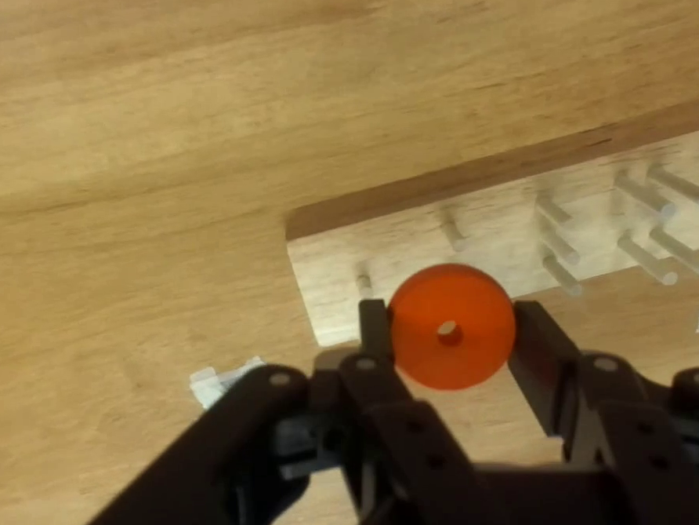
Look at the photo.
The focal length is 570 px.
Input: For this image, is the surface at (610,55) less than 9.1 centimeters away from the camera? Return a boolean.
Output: false
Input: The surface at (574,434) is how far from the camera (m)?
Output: The camera is 0.124 meters from the surface at (574,434).
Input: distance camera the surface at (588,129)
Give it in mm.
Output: About 239 millimeters.
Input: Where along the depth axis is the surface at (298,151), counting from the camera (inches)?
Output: Looks like 9.2 inches.
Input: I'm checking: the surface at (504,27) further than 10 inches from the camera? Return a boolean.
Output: false
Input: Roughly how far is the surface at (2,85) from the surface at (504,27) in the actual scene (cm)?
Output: Somewhere around 18.9 centimeters.
